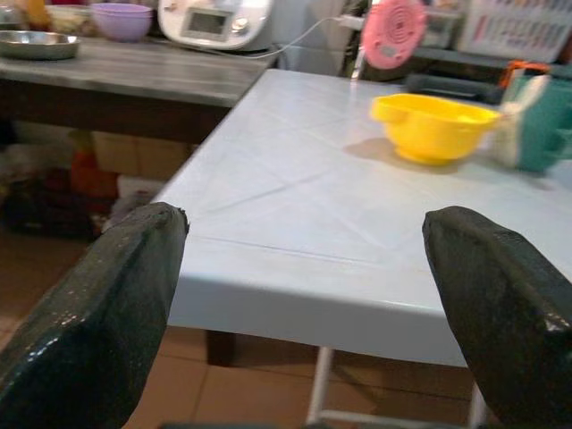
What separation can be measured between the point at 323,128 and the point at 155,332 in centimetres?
42.5

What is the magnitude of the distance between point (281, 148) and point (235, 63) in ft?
1.732

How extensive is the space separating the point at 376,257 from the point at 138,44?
93.7 centimetres

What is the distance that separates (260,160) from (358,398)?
2.634ft

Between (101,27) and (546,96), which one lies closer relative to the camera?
(546,96)

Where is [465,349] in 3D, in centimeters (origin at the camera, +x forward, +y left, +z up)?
(8.1, -4.0, -3.2)

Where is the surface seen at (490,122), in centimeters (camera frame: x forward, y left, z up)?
(35.8, -20.2, 8.4)

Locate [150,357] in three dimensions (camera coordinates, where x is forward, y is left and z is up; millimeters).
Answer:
(76, 29, -32)

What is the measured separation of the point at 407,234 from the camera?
0.850 feet

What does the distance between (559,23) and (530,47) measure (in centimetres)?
6.2

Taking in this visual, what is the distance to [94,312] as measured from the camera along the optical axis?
57 mm

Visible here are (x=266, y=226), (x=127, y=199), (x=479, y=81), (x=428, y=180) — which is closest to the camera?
(x=266, y=226)

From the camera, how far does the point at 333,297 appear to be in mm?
194

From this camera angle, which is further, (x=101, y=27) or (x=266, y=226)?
(x=101, y=27)

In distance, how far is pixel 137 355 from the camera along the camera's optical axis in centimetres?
7.0

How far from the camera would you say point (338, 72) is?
122.9 cm

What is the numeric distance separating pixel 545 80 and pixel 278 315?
36.4cm

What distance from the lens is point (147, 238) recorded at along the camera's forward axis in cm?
7.5

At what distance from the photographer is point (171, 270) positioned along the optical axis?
90 mm

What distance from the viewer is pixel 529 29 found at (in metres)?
0.789

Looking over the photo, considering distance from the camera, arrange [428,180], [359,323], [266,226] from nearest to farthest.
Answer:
[359,323], [266,226], [428,180]

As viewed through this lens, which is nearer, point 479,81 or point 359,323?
point 359,323

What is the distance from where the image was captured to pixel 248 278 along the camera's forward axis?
198mm
